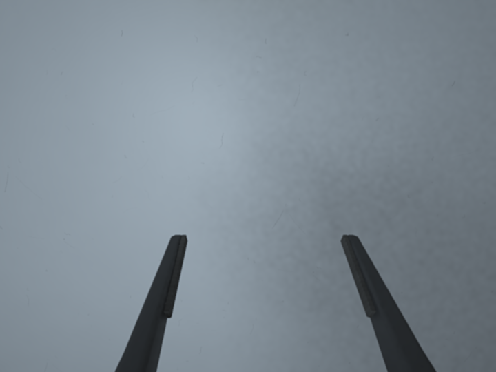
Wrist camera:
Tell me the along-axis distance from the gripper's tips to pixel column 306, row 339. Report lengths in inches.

Looks like 0.8 inches.

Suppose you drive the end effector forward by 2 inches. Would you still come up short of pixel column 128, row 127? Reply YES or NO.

YES

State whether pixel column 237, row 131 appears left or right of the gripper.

For pixel column 237, row 131, it's left.

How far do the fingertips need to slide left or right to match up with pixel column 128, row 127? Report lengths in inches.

Should be 4.1 inches left.

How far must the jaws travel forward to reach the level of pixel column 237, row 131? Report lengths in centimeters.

10.3 centimeters from the fingertips.

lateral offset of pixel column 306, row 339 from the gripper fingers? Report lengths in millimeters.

Should be 56 millimeters right.

